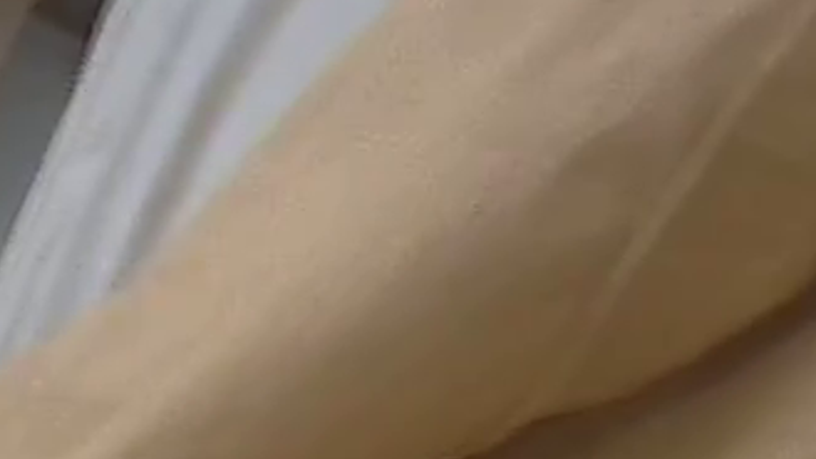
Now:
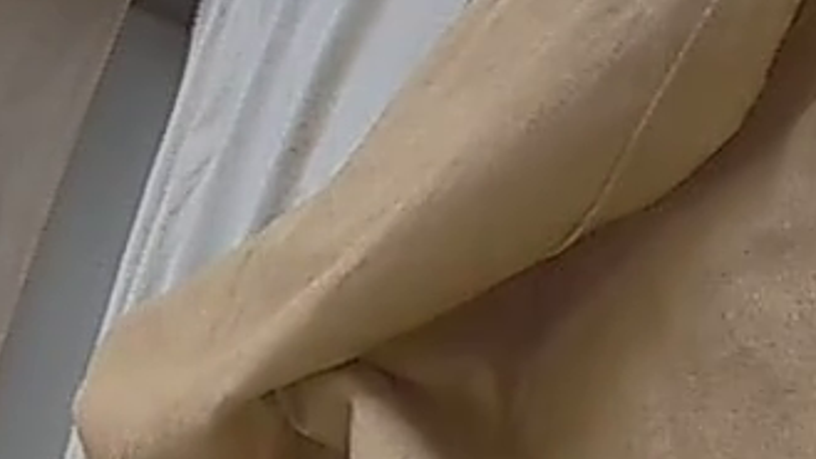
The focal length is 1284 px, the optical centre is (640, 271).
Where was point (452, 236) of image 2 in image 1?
[285, 416]
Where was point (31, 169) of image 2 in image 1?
out of view
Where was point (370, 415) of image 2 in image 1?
out of view
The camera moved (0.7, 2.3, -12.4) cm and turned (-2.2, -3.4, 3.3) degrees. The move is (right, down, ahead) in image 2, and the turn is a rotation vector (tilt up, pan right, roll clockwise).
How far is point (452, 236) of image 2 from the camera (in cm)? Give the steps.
Same point in image 1: (285, 416)
Lens distortion: too large to triangulate
Estimated depth ~ 29.6 cm
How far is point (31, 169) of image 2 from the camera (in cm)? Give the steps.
Same point in image 1: out of view, so can't triangulate
Estimated depth ~ 120.1 cm
